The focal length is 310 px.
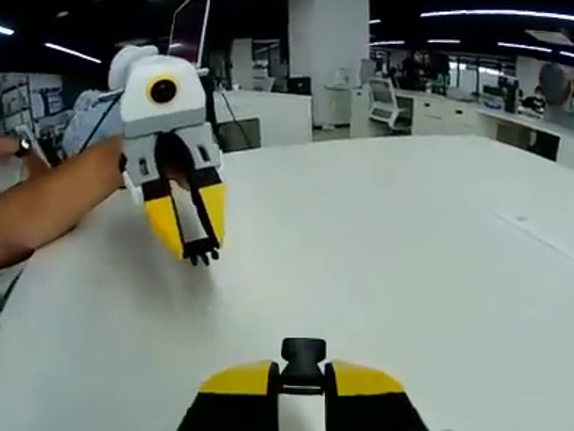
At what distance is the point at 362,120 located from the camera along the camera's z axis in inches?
139.86

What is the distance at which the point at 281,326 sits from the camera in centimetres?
19.6

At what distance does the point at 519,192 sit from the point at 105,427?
1.913ft

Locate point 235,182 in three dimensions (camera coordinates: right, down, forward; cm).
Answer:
(-7.8, -5.0, 46.0)

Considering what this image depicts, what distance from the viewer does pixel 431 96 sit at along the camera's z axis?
2705 mm

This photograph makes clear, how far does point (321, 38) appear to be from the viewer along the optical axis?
13.472 feet

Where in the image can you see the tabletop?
(507, 321)

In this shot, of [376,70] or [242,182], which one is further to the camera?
[376,70]

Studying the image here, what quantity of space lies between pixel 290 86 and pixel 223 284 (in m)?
5.08

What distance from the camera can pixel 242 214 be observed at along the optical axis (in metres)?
0.36

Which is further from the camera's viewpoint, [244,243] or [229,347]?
[244,243]

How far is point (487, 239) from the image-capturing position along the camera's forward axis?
0.913 feet

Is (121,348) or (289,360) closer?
(289,360)

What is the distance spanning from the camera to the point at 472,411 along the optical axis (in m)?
0.12

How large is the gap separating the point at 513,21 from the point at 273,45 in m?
4.45

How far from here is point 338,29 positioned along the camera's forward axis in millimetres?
4098

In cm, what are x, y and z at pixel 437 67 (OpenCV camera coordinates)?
(237.1, -241.5, 409.8)

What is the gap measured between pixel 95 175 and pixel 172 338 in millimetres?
235
